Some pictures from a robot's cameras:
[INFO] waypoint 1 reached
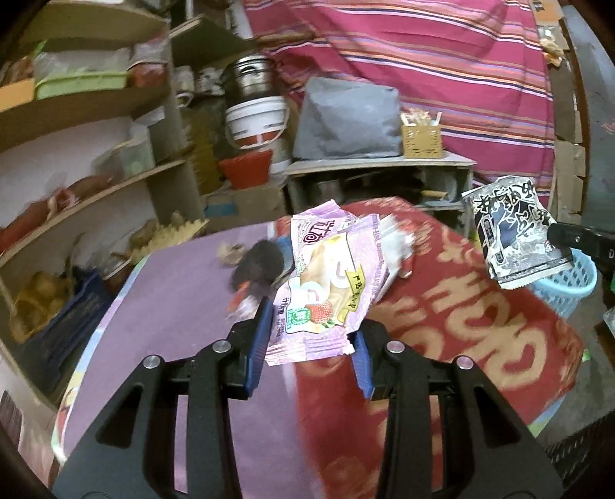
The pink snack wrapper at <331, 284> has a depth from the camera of 12 cm.
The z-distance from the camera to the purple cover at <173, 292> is 38 cm.
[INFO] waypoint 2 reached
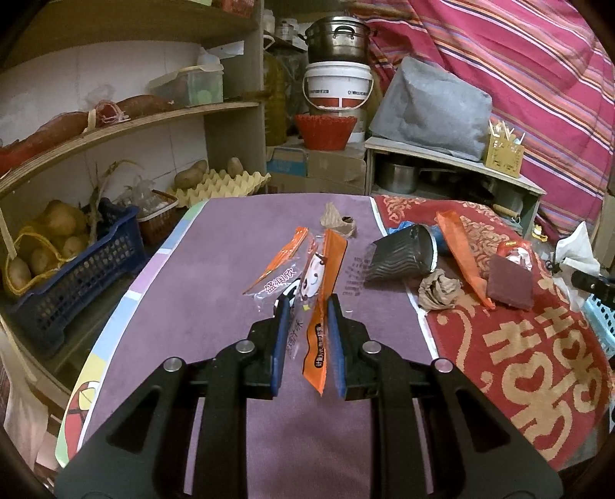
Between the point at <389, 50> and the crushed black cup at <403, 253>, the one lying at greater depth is the point at <389, 50>.
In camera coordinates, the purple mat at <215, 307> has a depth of 24 cm.
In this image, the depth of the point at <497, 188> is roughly 77 cm.
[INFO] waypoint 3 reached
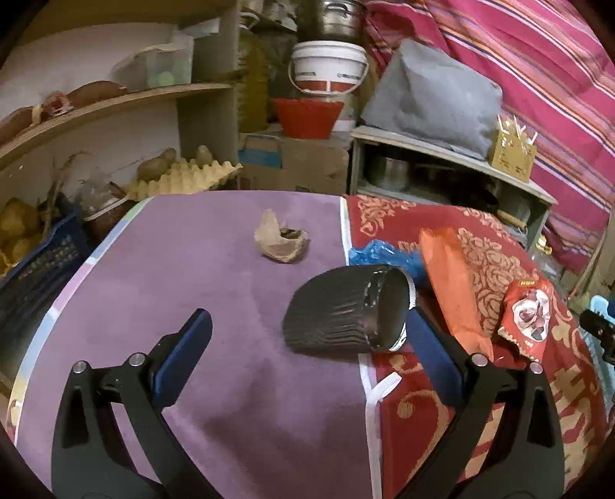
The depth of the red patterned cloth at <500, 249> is 29 cm.
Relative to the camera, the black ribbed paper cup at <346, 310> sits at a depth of 13 cm.
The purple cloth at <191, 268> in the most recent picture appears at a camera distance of 24 cm.
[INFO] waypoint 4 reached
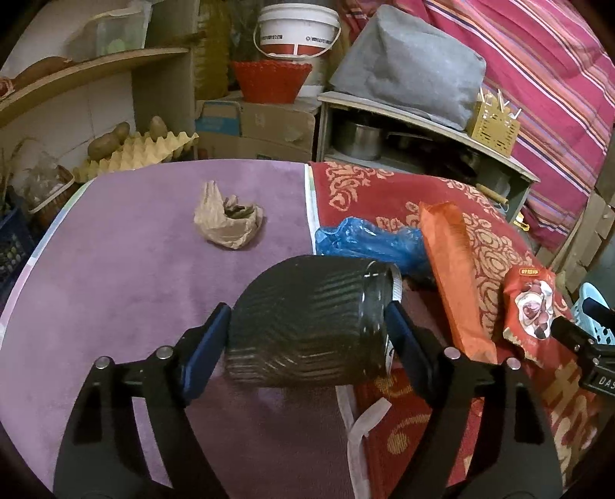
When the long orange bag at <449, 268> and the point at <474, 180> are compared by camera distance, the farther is the point at <474, 180>.
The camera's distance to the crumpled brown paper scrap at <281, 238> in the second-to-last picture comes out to 24 cm.
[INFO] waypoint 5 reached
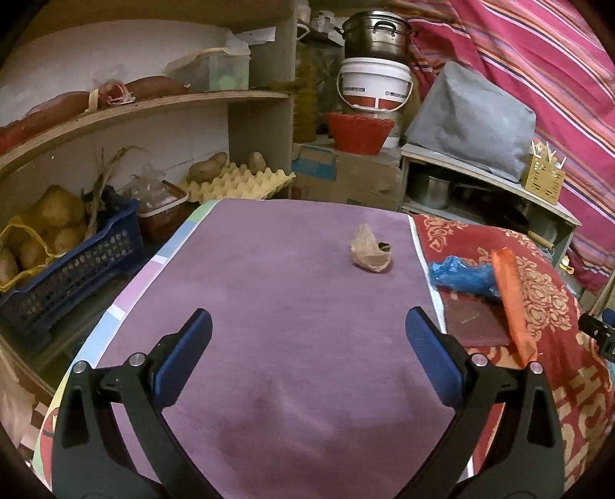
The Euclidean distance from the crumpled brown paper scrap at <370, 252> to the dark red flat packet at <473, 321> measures 14 cm.
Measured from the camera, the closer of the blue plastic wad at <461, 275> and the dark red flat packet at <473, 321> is the dark red flat packet.
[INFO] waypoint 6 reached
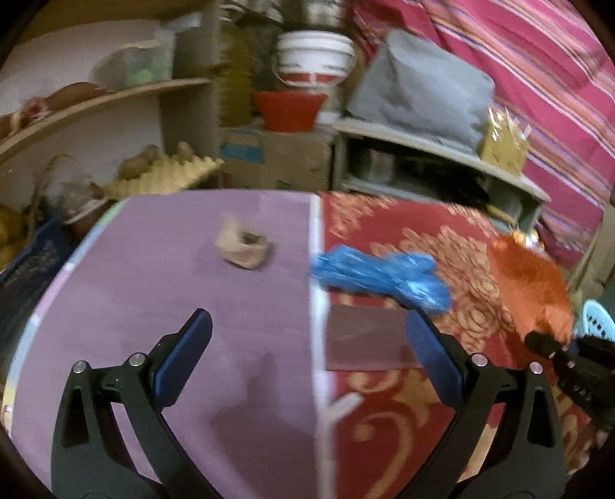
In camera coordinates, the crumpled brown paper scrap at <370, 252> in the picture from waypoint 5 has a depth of 27 cm.
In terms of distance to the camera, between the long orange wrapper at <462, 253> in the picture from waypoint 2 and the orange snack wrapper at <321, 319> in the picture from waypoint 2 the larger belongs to the long orange wrapper.
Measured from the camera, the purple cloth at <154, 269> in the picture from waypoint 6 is 23 cm away.
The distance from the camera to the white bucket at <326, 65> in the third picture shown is 68 cm.
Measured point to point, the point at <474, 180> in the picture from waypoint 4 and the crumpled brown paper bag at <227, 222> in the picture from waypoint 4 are 77 cm apart.
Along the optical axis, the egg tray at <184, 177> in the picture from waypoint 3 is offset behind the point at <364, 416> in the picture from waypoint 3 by 47 cm.
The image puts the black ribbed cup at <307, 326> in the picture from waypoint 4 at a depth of 10 cm.
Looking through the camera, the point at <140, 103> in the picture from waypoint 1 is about 61 cm away.
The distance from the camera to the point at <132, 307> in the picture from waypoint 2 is 23 cm.
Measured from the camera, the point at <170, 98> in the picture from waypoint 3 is 54 cm away.
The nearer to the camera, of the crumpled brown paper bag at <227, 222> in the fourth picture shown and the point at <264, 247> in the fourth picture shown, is the crumpled brown paper bag at <227, 222> in the fourth picture shown.
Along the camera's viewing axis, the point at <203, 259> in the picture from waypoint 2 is 32 cm out.
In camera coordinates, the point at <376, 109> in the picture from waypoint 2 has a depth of 91 cm.
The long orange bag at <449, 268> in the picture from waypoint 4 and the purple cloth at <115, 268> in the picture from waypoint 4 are 26 cm apart.
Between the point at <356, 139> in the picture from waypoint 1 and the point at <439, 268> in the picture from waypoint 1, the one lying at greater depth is the point at <356, 139> in the picture from waypoint 1.
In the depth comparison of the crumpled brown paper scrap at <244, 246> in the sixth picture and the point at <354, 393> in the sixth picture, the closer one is the point at <354, 393> in the sixth picture.
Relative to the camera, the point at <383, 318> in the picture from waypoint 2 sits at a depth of 23 cm.
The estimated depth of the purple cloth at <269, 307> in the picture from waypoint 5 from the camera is 23 cm.
